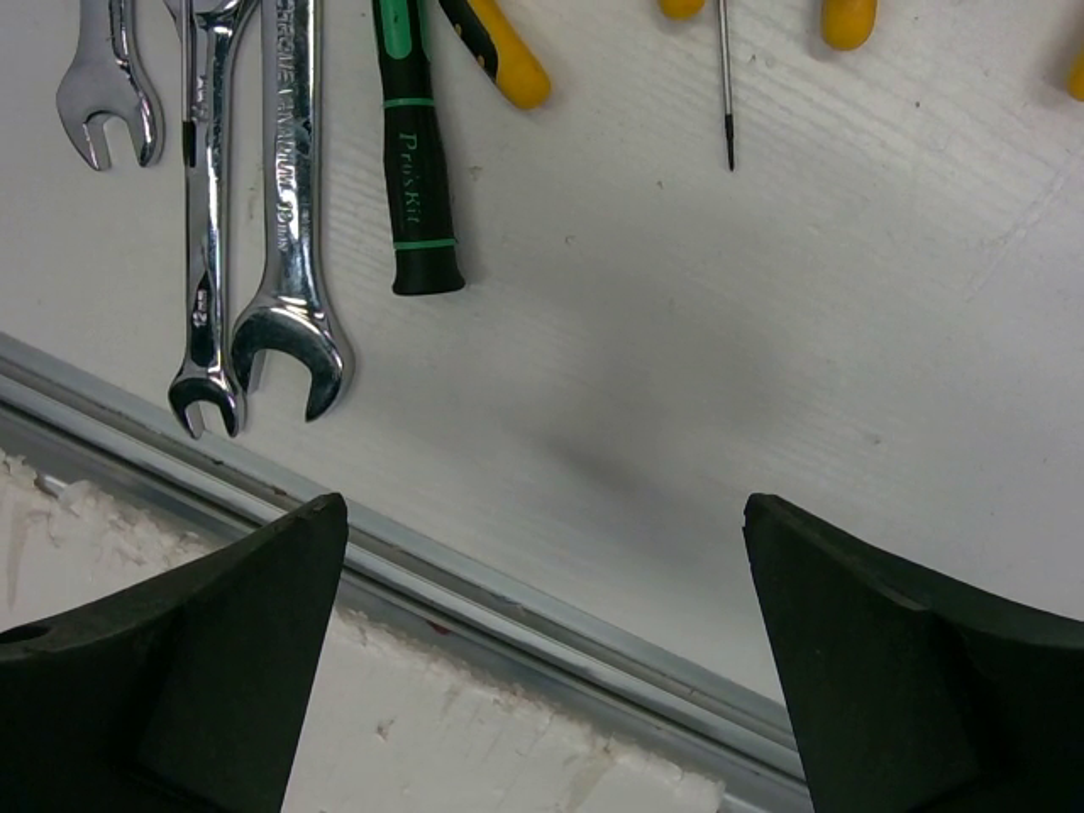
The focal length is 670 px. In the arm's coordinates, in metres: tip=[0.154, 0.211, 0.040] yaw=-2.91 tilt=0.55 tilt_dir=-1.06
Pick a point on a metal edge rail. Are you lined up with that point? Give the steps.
Metal edge rail: at (717, 727)
Where the gripper would land: (574, 429)
Gap right in the picture: about 0.051 m
Gap up in the picture: about -0.114 m
Picture right, in the arm's axes = (cos(yaw), sin(yaw)) = (cos(-2.91), sin(-2.91)) = (-0.973, -0.230)
Picture up, in the arm's axes = (-sin(yaw), cos(yaw)) = (0.230, -0.973)
Move = gap right * picture right + gap up * picture up = 0.051 * (-0.973, -0.230) + (-0.114) * (0.230, -0.973) = (-0.076, 0.099) m
Goal = tip + move = (0.154, 0.211) + (-0.076, 0.099) = (0.078, 0.310) m
Distance to move = sqrt((-0.076)^2 + 0.099^2) = 0.125 m
Lined up (within 0.02 m)? 0.125 >= 0.02, so no
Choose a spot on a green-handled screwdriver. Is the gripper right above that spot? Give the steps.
Green-handled screwdriver: at (415, 168)
Where the gripper would land: (574, 429)
Gap right in the picture: about -0.038 m
Gap up in the picture: about 0.075 m
Picture right, in the arm's axes = (cos(yaw), sin(yaw)) = (cos(-2.91), sin(-2.91)) = (-0.973, -0.230)
Picture up, in the arm's axes = (-sin(yaw), cos(yaw)) = (0.230, -0.973)
Move = gap right * picture right + gap up * picture up = -0.038 * (-0.973, -0.230) + 0.075 * (0.230, -0.973) = (0.054, -0.064) m
Goal = tip + move = (0.154, 0.211) + (0.054, -0.064) = (0.208, 0.147) m
Distance to move = sqrt(0.054^2 + (-0.064)^2) = 0.084 m
Lined up (within 0.02 m)? 0.084 >= 0.02, so no
